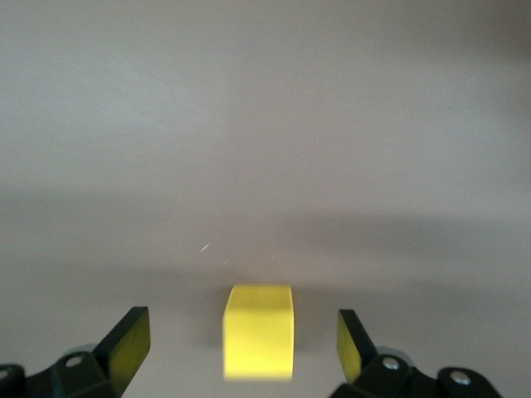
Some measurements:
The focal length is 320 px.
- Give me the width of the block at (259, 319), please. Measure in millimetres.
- 49 millimetres
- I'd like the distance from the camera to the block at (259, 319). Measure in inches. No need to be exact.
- 9 inches
